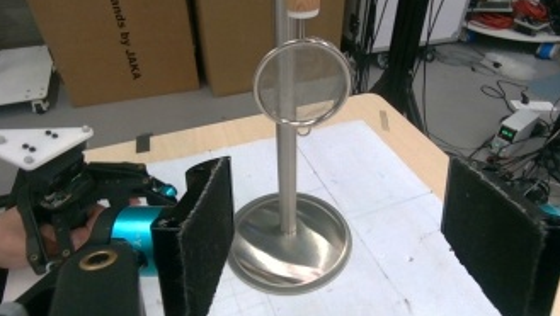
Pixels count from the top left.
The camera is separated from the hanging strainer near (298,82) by 10.5 in.
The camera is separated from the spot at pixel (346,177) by 20.3 in.
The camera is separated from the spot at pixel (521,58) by 92.4 in.
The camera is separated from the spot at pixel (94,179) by 14.4 in.
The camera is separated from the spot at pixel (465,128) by 69.1 in.
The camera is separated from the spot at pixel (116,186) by 14.4 in.
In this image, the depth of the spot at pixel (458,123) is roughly 70.4 in.
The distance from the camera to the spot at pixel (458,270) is 15.4 in.
